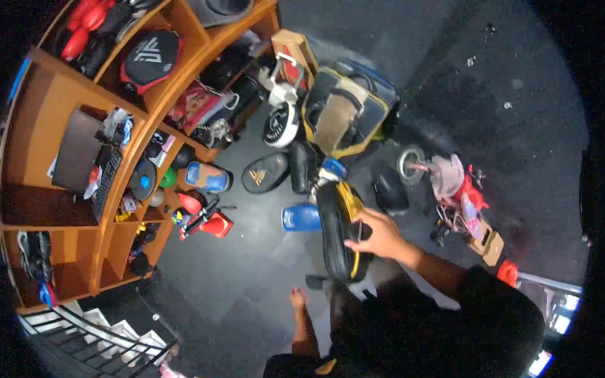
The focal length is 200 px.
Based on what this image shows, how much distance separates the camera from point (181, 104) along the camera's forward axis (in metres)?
0.967

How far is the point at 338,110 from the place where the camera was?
1.034m

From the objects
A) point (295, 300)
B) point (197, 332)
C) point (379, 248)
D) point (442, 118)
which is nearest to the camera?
point (379, 248)

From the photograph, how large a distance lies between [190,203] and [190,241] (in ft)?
1.042

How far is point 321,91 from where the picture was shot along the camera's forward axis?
107.2 cm

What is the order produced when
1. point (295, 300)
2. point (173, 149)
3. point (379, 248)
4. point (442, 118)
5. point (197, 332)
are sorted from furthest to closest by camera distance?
point (197, 332) → point (173, 149) → point (442, 118) → point (295, 300) → point (379, 248)

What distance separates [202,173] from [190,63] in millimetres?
818

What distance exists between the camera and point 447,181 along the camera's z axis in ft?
2.371

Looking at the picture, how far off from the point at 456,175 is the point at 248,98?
141.5cm

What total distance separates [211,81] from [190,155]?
0.558 m

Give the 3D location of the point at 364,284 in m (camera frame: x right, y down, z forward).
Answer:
(0.250, 0.377, 0.691)

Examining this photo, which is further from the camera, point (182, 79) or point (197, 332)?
point (197, 332)

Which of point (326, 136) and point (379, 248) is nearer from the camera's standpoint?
point (379, 248)

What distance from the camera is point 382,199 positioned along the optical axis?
1.285 meters

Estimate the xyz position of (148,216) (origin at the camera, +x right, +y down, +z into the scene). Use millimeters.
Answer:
(-1282, 218, 1253)

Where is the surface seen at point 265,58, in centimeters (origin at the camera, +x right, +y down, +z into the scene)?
(-25.7, -96.3, 119.1)

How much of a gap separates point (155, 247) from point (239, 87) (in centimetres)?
152.0

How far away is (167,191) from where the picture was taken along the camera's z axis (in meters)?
1.319

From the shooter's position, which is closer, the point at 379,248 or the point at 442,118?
the point at 379,248

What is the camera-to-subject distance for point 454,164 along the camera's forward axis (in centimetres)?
73.6

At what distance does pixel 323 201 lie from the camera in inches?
23.56

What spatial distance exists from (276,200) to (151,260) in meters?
1.358

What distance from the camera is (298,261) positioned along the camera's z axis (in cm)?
134.0
